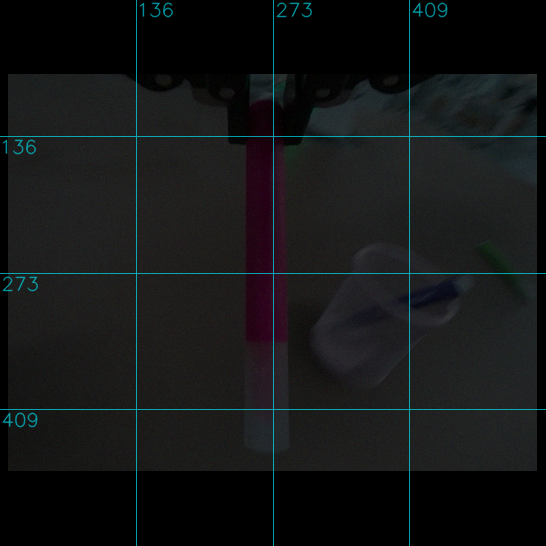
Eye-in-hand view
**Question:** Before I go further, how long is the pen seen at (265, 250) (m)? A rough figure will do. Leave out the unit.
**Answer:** 0.13

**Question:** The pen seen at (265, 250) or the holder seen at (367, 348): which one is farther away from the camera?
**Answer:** holder

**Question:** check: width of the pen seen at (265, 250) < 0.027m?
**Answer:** Yes

